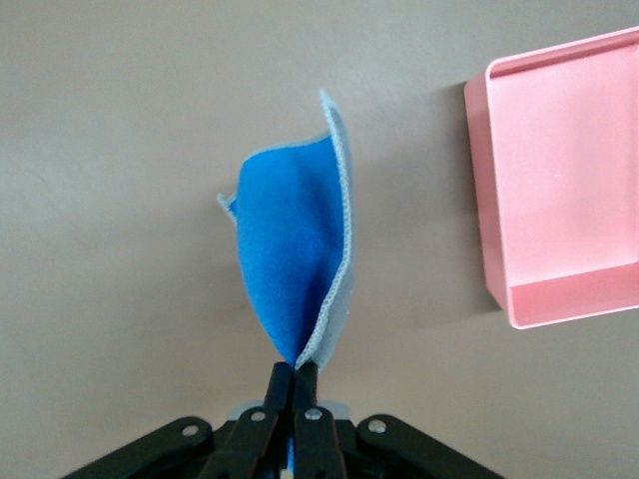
<question>What's the extra depth of pixel (555, 243) beyond the cloth located at (298, 259)? (Unit: mm)</question>
<answer>389 mm</answer>
<question>Length of the straight line joining the cloth located at (298, 259) and pixel (106, 353)? (Unit: mm)</question>
<answer>594 mm</answer>
<question>Is it more than 250 mm from the camera to pixel (106, 353)?</question>
<answer>Yes</answer>
<question>Looking at this photo, is pixel (234, 296) or pixel (304, 91) farther from where the picture was taken?</question>
<answer>Pixel (234, 296)</answer>
<question>Could you check which is nearer to the camera, pixel (261, 418) or pixel (317, 77)?</question>
<answer>Pixel (261, 418)</answer>
<question>How far is pixel (304, 91) from pixel (234, 296)? (Unit: mm)</question>
<answer>312 mm</answer>
<question>Quick one: depth of pixel (543, 100)? (Unit: mm)</question>
<answer>498 mm</answer>
<question>distance from pixel (543, 100) to pixel (317, 77)? (Unit: mm)</question>
<answer>296 mm</answer>
